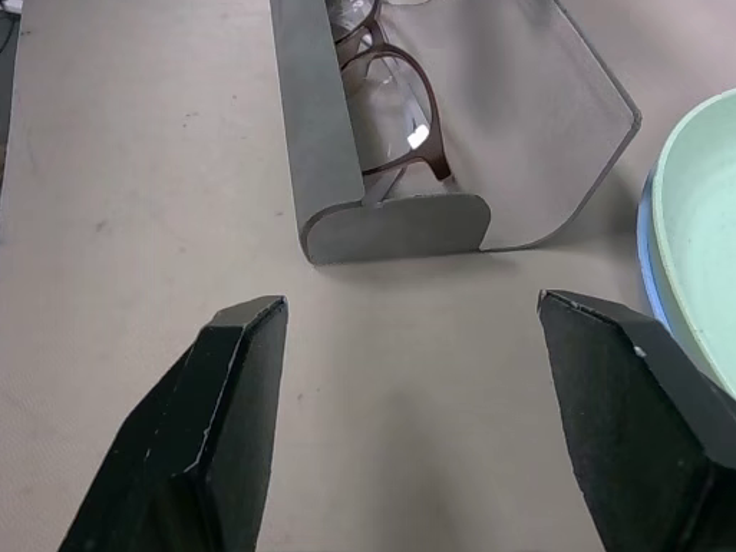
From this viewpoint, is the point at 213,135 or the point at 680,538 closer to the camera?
the point at 680,538

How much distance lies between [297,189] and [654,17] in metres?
0.221

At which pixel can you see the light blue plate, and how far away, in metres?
(649,218), 0.165 metres

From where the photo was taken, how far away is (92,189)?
0.602 ft

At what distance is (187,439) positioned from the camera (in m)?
0.063

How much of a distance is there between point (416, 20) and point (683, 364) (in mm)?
222

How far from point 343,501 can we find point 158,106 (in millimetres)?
156

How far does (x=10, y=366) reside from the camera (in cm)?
14.7

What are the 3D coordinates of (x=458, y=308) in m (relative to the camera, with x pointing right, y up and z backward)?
(0.027, -0.010, -0.173)

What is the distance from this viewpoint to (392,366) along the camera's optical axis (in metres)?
0.160

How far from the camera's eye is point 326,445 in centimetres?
14.5

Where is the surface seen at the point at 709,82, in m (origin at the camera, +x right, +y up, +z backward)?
(0.153, 0.087, -0.254)

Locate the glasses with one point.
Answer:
(390, 89)

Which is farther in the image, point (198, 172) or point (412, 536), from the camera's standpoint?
point (198, 172)

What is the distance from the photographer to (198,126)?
204mm

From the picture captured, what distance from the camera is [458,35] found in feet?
0.770

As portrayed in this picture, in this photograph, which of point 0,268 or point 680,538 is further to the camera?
point 0,268

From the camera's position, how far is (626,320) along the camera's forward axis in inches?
3.17

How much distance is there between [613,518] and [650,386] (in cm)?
2.0
